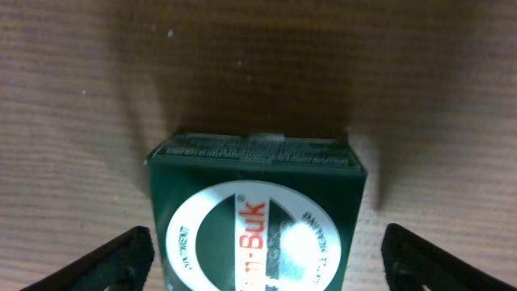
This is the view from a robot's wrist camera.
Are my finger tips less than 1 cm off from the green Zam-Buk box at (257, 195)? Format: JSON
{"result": false}
